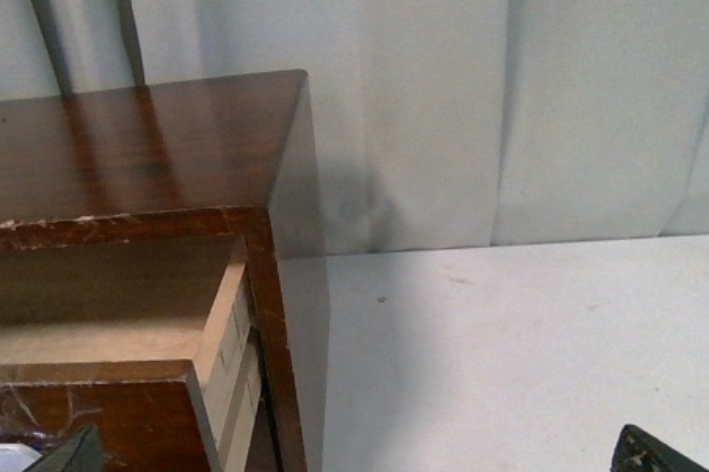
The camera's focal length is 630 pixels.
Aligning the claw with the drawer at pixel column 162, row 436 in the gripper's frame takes 5 cm left and 7 cm down.
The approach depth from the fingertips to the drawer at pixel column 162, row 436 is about 8 cm.
